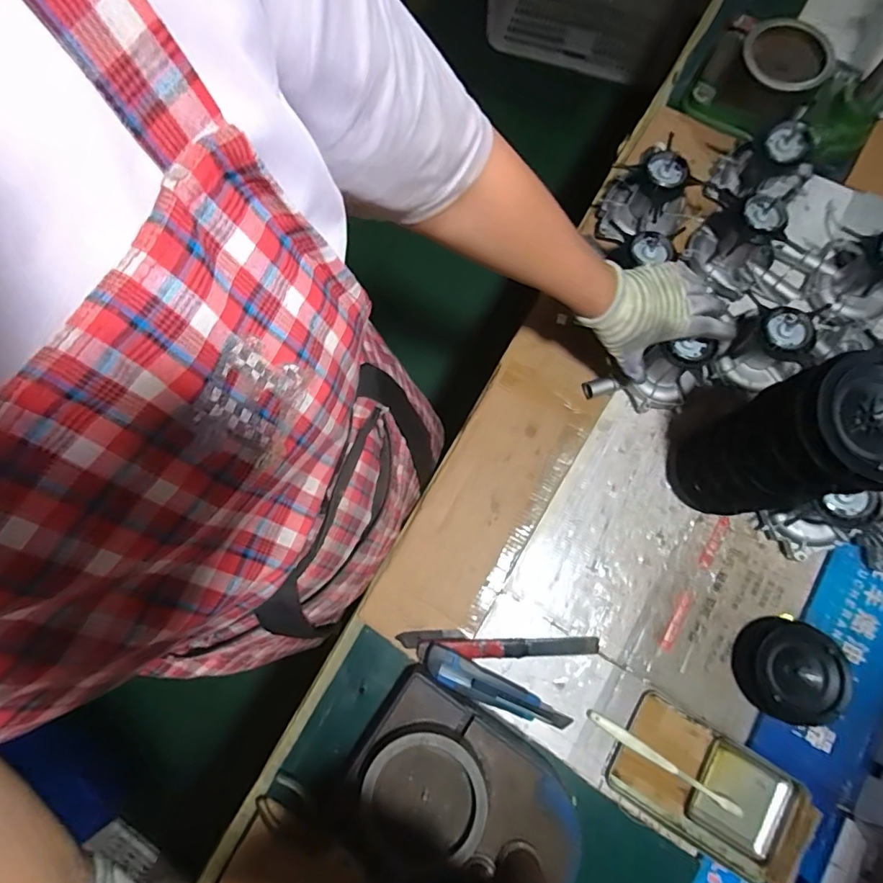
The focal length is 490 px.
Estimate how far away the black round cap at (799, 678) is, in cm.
55.3
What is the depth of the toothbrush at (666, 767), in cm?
54.5
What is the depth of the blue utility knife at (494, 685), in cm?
56.9
